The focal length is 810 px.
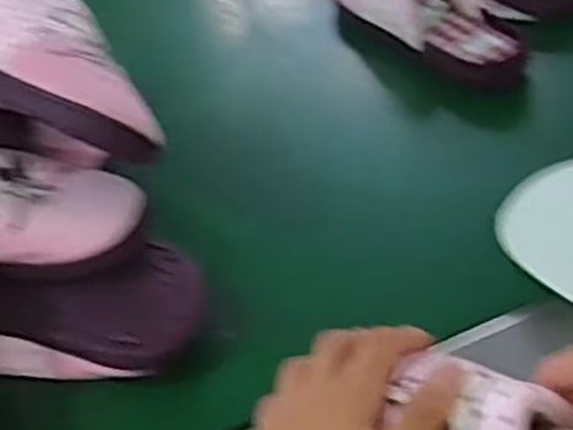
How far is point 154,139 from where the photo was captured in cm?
55.4

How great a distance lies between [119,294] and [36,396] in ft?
0.271

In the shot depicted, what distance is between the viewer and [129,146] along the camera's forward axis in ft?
1.795

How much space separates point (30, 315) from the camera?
1.777ft

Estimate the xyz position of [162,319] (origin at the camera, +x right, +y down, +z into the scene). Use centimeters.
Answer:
(-7.9, 6.7, 53.5)

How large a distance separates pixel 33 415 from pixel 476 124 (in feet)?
1.422

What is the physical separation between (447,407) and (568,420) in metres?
0.055

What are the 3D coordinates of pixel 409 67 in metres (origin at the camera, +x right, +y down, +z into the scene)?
(0.114, -0.137, 0.748)

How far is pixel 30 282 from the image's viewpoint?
552 mm

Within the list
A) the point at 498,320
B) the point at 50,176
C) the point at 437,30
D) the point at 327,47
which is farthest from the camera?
the point at 327,47

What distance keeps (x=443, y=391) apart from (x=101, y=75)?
306mm

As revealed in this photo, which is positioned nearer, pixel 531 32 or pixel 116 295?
pixel 116 295

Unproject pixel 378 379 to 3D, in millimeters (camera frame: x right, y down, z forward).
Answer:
(46, 83, 407)

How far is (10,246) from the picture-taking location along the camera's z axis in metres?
0.537

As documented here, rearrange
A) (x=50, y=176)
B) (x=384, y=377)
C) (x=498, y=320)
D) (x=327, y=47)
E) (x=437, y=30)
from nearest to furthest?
1. (x=384, y=377)
2. (x=498, y=320)
3. (x=50, y=176)
4. (x=437, y=30)
5. (x=327, y=47)

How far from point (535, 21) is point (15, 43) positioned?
0.468m

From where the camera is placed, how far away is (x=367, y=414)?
1.273 ft

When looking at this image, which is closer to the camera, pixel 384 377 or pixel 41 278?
pixel 384 377

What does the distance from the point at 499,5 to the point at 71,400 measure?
0.523m

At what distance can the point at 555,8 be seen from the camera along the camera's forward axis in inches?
29.04

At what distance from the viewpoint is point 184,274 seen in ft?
1.825

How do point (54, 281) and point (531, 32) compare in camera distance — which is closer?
point (54, 281)

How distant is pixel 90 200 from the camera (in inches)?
21.59
